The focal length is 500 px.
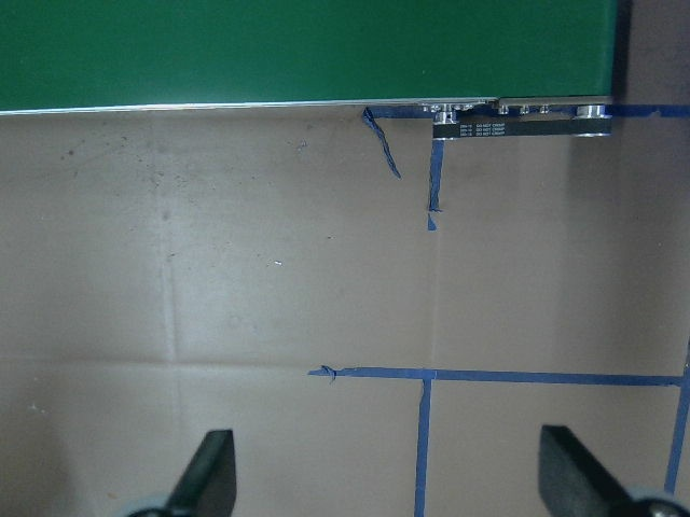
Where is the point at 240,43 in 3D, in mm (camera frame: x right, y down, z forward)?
(-78, -150, 352)

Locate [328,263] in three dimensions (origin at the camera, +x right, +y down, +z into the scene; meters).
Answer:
(-0.021, 0.007, 0.454)

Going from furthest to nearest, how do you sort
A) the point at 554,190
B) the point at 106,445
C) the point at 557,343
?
the point at 106,445, the point at 557,343, the point at 554,190

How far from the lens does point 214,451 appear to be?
129 millimetres

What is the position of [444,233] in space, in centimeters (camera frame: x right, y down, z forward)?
(8.2, -1.9, 44.1)

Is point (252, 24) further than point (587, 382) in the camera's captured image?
No

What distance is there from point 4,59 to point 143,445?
370 mm

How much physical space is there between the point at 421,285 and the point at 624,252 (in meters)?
0.179

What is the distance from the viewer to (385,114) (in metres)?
0.422

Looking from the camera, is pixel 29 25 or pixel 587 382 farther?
pixel 587 382

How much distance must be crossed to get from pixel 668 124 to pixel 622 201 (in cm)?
7.1

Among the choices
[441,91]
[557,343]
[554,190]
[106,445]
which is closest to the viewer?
[441,91]

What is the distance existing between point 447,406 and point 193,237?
0.941ft

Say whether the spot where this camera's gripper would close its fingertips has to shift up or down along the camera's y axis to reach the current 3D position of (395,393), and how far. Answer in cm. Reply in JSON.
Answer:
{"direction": "down", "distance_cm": 7.2}

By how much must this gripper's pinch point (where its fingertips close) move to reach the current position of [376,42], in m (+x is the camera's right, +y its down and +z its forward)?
(0.007, -0.208, 0.187)

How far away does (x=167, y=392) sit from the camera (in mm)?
493

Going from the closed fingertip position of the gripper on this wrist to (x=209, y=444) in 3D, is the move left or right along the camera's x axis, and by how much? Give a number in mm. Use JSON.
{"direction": "left", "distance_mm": 49}

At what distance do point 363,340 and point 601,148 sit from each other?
26.6 centimetres

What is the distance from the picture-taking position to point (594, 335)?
45.1cm

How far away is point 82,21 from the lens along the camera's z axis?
1.168ft

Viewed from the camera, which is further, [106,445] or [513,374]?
[106,445]

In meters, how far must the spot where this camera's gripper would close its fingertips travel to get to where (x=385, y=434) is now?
0.347

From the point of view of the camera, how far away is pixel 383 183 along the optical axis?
1.429 feet

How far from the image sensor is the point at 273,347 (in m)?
0.475

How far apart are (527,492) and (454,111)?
0.374 m

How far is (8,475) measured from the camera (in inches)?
20.74

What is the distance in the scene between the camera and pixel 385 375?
0.473 metres
